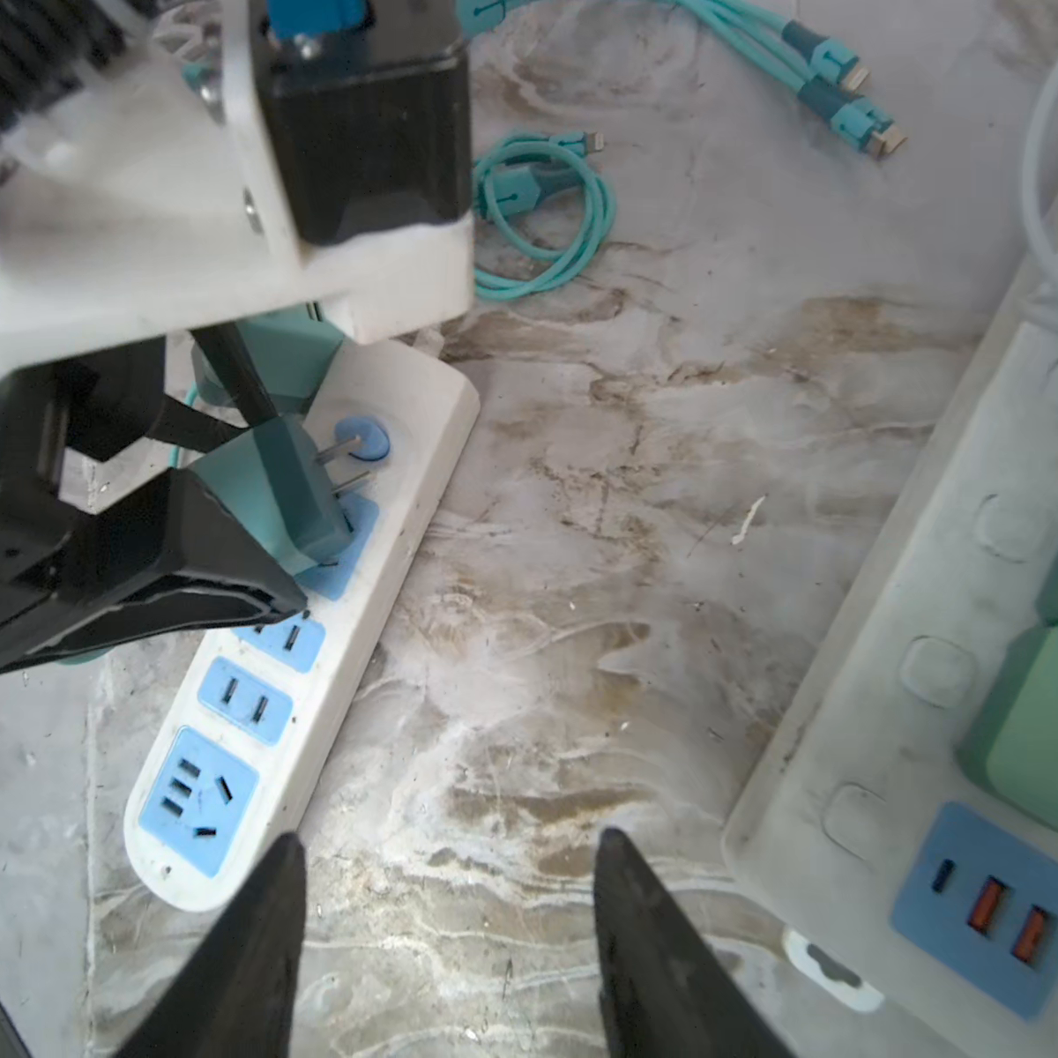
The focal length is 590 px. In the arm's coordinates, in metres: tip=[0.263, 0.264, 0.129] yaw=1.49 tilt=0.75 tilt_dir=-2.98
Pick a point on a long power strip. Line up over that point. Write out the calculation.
Long power strip: pixel (230, 773)
Going straight down, the gripper lands at: (525, 775)
Gap right in the image ≈ -0.093 m
Gap up in the image ≈ 0.000 m
Image right, in the arm's axes = (cos(yaw), sin(yaw)) = (cos(1.49), sin(1.49)) = (0.081, 0.997)
Image up, in the arm's axes = (-sin(yaw), cos(yaw)) = (-0.997, 0.081)
Move = gap right × image right + gap up × image up = -0.093 × (0.081, 0.997) + 0.000 × (-0.997, 0.081) = (-0.008, -0.093) m
Target = tip + move = (0.263, 0.264) + (-0.008, -0.093) = (0.255, 0.171) m
Length of the move = √((-0.008)² + (-0.093)²) = 0.093 m
Lined up to begin with (within 0.02 m)? 0.093 ≥ 0.02, so no
